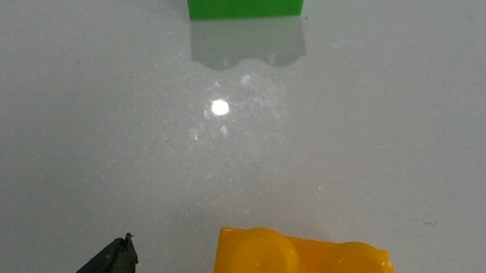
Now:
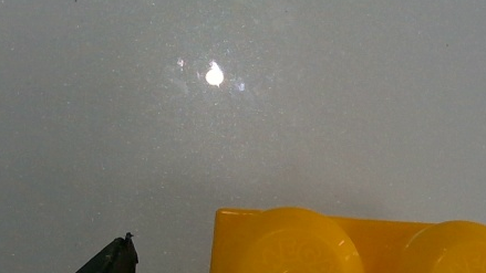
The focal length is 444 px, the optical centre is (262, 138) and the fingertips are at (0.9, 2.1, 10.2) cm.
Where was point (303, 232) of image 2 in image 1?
[268, 241]
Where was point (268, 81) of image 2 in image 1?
[260, 141]
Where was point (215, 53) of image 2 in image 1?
[224, 119]
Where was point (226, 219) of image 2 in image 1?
[226, 233]
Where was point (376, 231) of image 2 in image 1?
[313, 246]
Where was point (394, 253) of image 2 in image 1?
[320, 258]
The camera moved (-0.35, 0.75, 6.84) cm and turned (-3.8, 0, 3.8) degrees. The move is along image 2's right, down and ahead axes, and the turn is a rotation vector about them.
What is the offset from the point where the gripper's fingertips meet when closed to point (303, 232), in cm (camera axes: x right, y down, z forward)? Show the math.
Same point in image 1: (268, 241)
Lens distortion: small
Without the rotation = (268, 241) rotated by (3.8, 0, -3.8) degrees = (274, 210)
Parallax in x = 274 − 303 = -29 px
Pixels from centre = 274 − 262 = 12 px
Depth = (focal length × move right − pixels from centre × move ahead) ÷ parallax = (444 × (-0.35) − 12 × 6.84) ÷ (-29) = (-155.4 − 82.08) ÷ (-29) = -237.48 ÷ (-29) = 8.2 cm
Right of the camera = (x − centre x) × depth ÷ focal length = (303 − 262) × 8.2 ÷ 444 = 0.8 cm
Down from the camera = (y − centre y) × depth ÷ focal length = (232 − 138) × 8.2 ÷ 444 = 1.7 cm
Offset = (right, down, depth) − fingertips = (0.8, 1.7, 8.2) − (0.9, 2.1, 10.2) = (-0.1, -0.4, -2.0) cm
Between the fingers? maybe
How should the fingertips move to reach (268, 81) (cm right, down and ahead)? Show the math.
Same point in image 1: (260, 141)
Lens distortion: small
Without the rotation = (260, 141) rotated by (3.8, 0, -3.8) degrees = (259, 112)
Parallax in y = 112 − 81 = 31 px
Pixels from centre = 112 − 138 = -26 px
Depth = (focal length × move down − pixels from centre × move ahead) ÷ parallax = (444 × 0.75 − (-26) × 6.84) ÷ 31 = (333 − (-177.84)) ÷ 31 = 510.84 ÷ 31 = 16.5 cm
Right of the camera = (x − centre x) × depth ÷ focal length = (268 − 262) × 16.5 ÷ 444 = 0.2 cm
Down from the camera = (y − centre y) × depth ÷ focal length = (81 − 138) × 16.5 ÷ 444 = -2.1 cm
Offset = (right, down, depth) − fingertips = (0.2, -2.1, 16.5) − (0.9, 2.1, 10.2) = (-0.7, -4.2, 6.3) cm
Between the fingers? no
